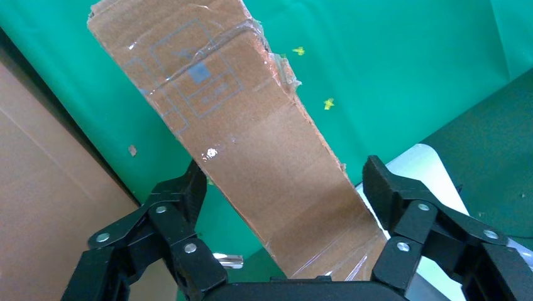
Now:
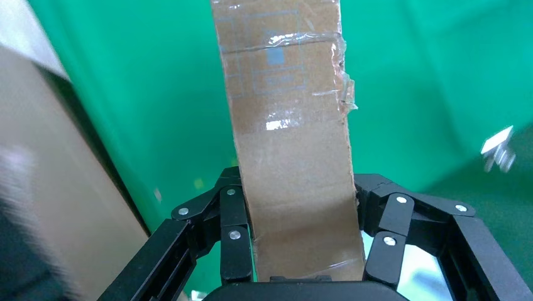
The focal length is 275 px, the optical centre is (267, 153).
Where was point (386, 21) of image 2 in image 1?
out of view
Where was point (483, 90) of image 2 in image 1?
out of view
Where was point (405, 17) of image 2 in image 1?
out of view
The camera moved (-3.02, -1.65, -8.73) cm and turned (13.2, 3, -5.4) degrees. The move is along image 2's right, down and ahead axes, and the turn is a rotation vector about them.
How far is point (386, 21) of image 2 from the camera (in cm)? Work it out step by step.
Match in image 1: out of view, so can't triangulate
Depth ≈ 52.3 cm
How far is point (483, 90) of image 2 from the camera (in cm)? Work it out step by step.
Match in image 1: out of view, so can't triangulate
Depth ≈ 60.7 cm
